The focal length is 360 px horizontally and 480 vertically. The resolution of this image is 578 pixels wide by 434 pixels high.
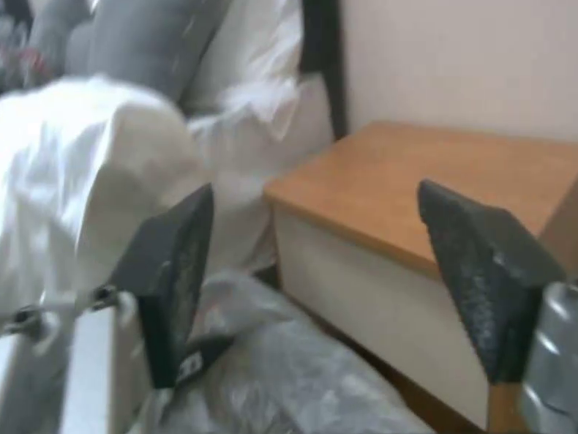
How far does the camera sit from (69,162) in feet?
1.361

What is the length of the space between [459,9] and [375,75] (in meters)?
0.201

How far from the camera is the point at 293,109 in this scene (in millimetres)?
693

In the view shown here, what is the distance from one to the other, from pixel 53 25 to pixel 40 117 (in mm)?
857

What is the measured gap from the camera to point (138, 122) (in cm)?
43.9

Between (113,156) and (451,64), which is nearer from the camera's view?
(113,156)

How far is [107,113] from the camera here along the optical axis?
416mm

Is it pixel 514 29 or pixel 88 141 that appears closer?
pixel 88 141

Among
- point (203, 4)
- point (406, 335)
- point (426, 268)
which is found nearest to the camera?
point (426, 268)

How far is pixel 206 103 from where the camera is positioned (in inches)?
29.95

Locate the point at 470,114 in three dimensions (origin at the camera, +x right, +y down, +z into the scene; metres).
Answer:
(0.324, -0.138, 0.629)

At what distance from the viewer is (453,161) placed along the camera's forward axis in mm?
546

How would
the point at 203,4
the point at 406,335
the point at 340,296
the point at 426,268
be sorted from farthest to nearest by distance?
1. the point at 203,4
2. the point at 340,296
3. the point at 406,335
4. the point at 426,268

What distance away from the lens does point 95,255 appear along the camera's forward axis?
0.480 meters

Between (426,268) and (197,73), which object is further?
(197,73)

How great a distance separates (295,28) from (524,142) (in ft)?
1.451

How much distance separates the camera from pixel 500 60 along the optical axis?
0.566 m

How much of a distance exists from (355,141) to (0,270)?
1.945ft

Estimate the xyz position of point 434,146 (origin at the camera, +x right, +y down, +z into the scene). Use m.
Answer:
(0.250, -0.092, 0.607)

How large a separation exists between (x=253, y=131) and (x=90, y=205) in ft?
1.045

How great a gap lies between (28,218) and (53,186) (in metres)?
0.056

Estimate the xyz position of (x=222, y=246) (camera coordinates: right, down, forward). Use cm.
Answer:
(-12.2, 4.0, 65.3)

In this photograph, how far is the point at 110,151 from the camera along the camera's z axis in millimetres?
400
